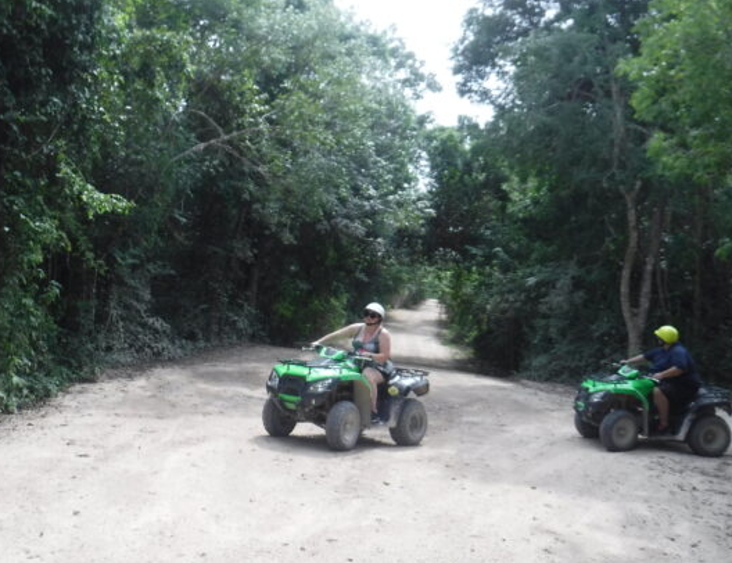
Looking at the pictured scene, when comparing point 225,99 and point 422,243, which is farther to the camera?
point 422,243

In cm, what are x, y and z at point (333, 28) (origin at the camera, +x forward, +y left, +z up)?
(1897, 79, 611)

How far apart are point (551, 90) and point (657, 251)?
4360 millimetres

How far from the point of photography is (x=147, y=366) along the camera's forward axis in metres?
15.7

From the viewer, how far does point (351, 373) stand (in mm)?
8632

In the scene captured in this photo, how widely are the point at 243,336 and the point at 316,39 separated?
8508mm

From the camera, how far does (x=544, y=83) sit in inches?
657

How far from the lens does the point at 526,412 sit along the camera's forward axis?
13.0m

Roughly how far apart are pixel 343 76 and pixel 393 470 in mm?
11848

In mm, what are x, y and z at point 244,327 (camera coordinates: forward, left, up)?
(22344, 3440, -1316)

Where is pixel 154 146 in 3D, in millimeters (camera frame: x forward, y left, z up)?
(14467, 3899, 2493)

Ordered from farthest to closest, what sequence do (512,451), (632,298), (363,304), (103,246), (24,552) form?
(363,304) > (632,298) > (103,246) > (512,451) > (24,552)

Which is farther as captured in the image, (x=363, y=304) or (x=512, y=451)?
(x=363, y=304)

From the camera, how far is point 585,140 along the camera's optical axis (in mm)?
16465

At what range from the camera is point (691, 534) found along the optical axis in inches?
241

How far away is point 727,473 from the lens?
8.64 meters

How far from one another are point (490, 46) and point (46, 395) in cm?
1327

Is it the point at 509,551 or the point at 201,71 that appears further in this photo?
the point at 201,71

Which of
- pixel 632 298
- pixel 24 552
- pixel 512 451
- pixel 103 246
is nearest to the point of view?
pixel 24 552

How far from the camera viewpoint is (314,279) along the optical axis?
25.5 metres

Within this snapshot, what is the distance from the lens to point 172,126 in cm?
1500

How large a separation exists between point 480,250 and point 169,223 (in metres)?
10.2

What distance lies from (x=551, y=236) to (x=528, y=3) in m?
5.98
